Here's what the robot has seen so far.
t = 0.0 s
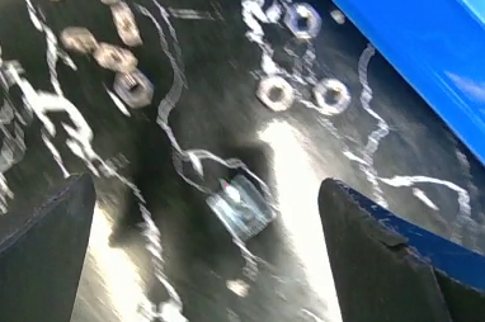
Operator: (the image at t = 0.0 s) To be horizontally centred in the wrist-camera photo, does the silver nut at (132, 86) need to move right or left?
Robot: right
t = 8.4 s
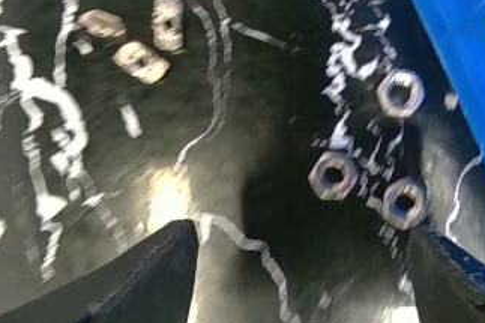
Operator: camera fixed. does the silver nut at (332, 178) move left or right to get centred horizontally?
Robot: left
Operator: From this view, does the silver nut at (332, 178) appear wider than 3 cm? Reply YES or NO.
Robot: NO
